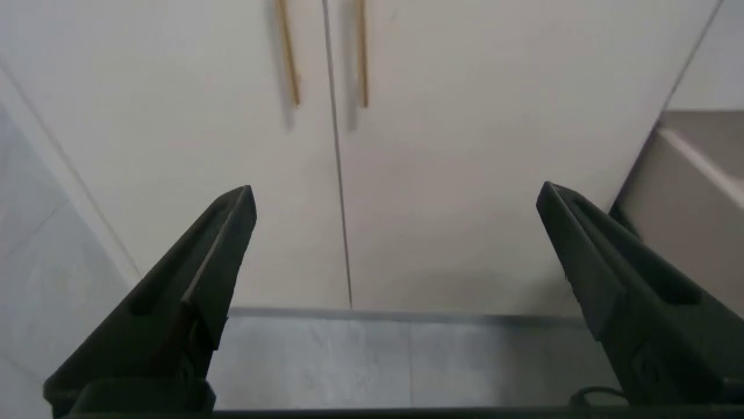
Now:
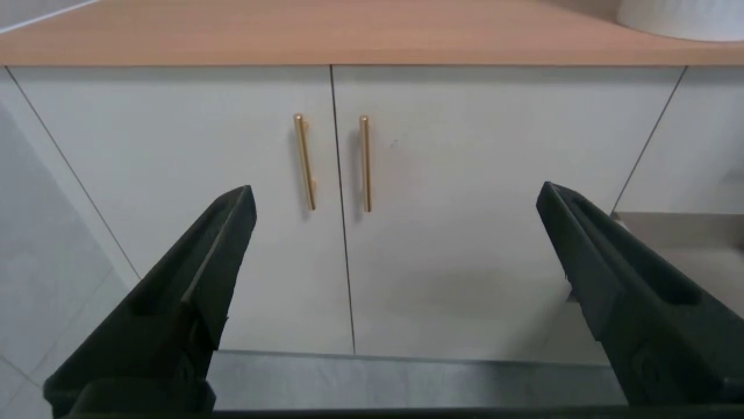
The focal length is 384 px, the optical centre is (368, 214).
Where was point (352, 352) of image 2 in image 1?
[349, 307]
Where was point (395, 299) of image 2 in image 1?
[397, 237]
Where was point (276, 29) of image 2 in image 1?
out of view
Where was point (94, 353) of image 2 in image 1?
on the gripper
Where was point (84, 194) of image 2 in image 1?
[21, 91]
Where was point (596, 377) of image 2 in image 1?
hidden
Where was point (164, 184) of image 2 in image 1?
[117, 75]
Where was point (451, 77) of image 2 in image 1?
out of view
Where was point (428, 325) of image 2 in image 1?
[434, 271]
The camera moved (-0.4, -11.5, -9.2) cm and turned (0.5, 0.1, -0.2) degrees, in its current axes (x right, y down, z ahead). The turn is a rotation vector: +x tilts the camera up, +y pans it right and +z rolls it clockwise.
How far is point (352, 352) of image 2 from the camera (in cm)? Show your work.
Same point in image 1: (349, 307)
Lens distortion: small
Corrected for the turn = (349, 307) rotated by (-0.5, -0.1, 0.2) degrees = (348, 310)
Parallax in y = 310 - 352 = -42 px
Pixels from centre = 310 - 214 = 96 px
Depth = (focal length * move down - pixels from centre * move ahead) / parallax = (384 * (-11.5) - 96 * (-9.2)) / (-42) = (-4416 - (-883.2)) / (-42) = -3532.8 / (-42) = 84.1 cm
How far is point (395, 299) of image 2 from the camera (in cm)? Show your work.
Same point in image 1: (397, 237)
Lens distortion: small
Corrected for the turn = (397, 237) rotated by (-0.5, -0.1, 0.2) degrees = (396, 240)
Parallax in y = 240 - 299 = -59 px
Pixels from centre = 240 - 214 = 26 px
Depth = (focal length * move down - pixels from centre * move ahead) / parallax = (384 * (-11.5) - 26 * (-9.2)) / (-59) = (-4416 - (-239.2)) / (-59) = -4176.8 / (-59) = 70.8 cm
